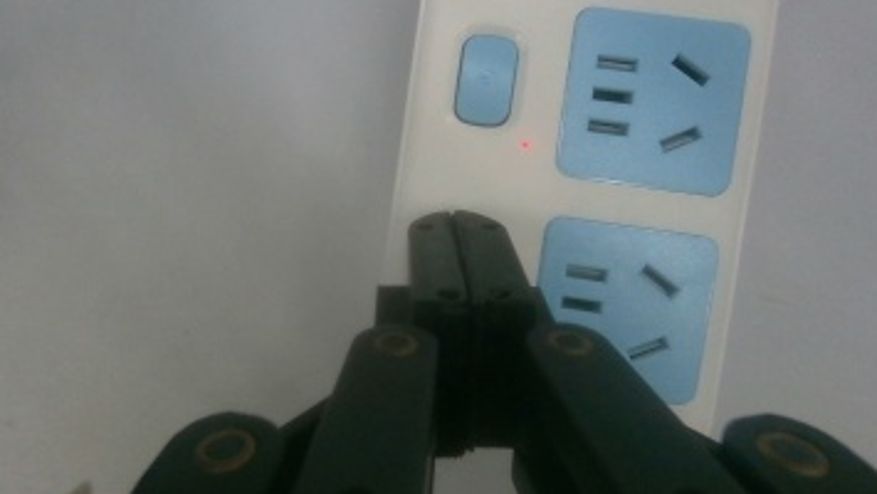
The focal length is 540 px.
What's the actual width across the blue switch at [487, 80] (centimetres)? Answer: 1.2 centimetres
